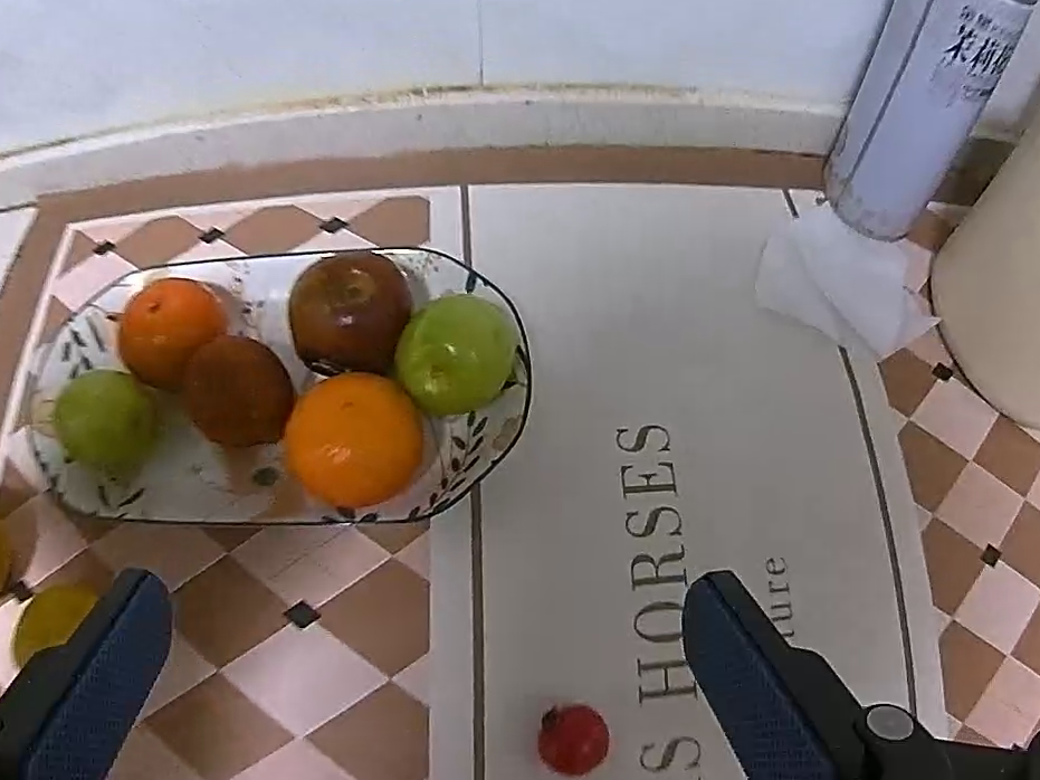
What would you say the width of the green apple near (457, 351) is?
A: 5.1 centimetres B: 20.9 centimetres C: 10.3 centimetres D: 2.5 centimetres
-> A
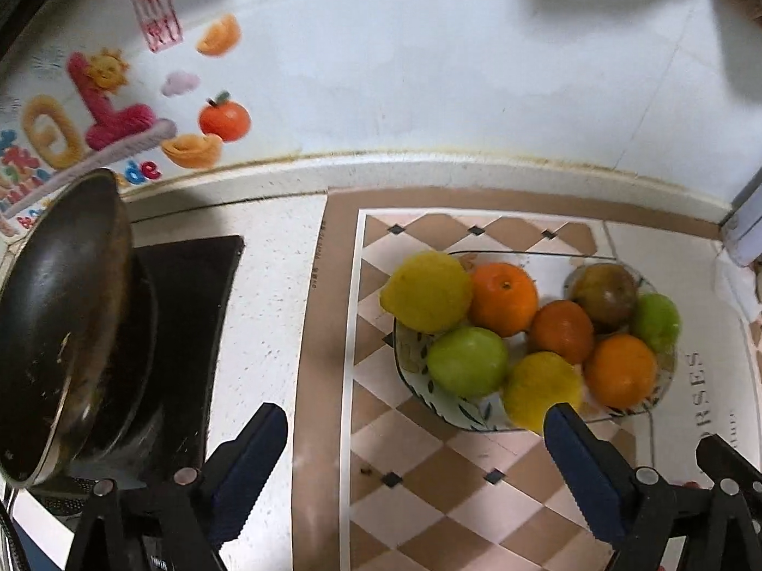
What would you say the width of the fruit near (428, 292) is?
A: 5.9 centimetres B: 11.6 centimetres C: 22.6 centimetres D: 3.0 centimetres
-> A
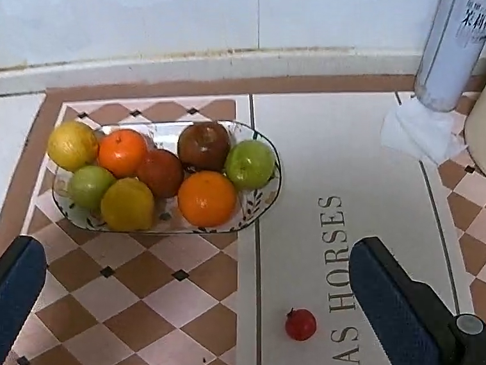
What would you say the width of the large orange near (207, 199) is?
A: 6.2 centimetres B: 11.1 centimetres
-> A
